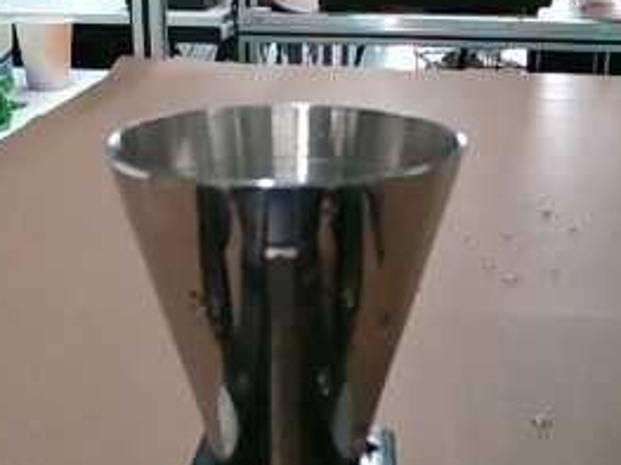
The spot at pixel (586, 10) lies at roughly 1876 millimeters from the camera.
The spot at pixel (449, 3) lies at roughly 1825 millimeters from the camera.
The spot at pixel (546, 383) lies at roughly 466 millimeters from the camera.
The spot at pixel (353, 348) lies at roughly 119 millimeters from the camera.
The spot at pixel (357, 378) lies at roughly 123 millimeters from the camera.
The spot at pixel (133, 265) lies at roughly 610 millimeters from the camera.
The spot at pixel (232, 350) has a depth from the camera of 118 millimeters.
